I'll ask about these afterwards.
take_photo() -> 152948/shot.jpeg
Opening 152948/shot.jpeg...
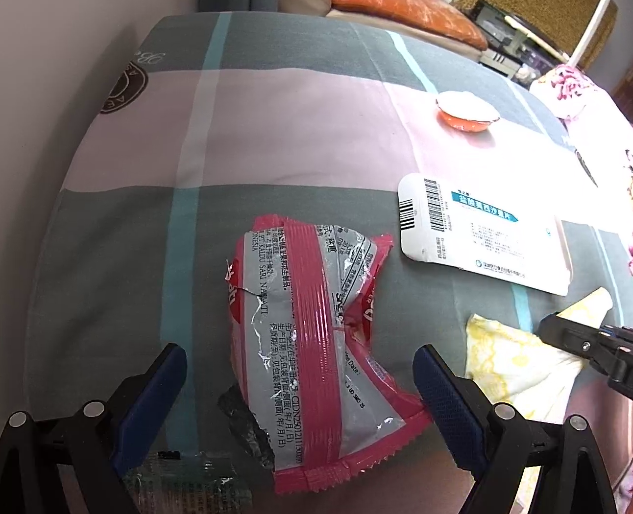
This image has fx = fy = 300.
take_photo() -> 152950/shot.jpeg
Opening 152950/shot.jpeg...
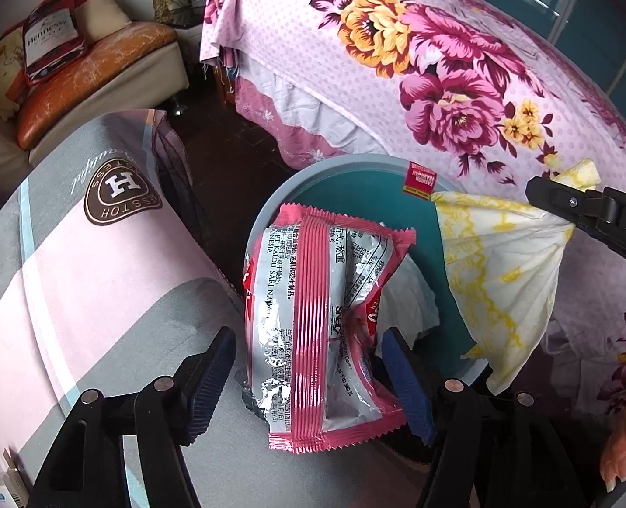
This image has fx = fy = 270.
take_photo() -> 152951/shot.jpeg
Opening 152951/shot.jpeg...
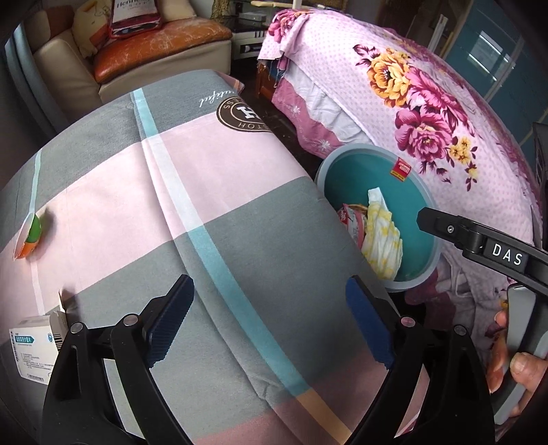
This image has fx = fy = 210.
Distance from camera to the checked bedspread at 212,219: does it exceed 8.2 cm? yep
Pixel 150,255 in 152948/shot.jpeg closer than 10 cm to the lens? nope
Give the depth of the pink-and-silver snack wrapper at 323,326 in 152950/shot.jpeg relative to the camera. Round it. 10 cm
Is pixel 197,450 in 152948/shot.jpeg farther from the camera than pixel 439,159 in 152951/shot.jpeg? nope
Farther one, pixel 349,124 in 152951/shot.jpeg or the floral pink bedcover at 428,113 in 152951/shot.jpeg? pixel 349,124 in 152951/shot.jpeg
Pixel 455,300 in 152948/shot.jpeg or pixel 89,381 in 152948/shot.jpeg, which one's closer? pixel 89,381 in 152948/shot.jpeg
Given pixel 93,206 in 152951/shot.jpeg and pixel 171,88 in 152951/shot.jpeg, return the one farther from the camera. pixel 171,88 in 152951/shot.jpeg
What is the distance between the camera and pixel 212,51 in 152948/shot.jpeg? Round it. 22 cm
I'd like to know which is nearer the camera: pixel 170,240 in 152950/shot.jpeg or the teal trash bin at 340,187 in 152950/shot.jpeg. pixel 170,240 in 152950/shot.jpeg
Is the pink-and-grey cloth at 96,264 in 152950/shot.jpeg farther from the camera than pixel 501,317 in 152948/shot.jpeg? nope
